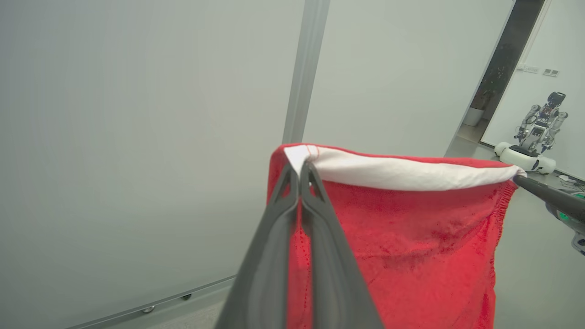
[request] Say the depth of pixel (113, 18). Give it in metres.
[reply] 0.271 m
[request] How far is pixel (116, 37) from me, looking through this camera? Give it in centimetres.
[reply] 28.1 cm
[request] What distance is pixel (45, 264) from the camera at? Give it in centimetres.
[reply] 35.9 cm
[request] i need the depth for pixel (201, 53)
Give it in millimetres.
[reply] 340 mm
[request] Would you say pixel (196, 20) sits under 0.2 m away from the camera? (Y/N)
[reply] N
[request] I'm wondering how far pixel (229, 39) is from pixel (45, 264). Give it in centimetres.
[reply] 49.9 cm
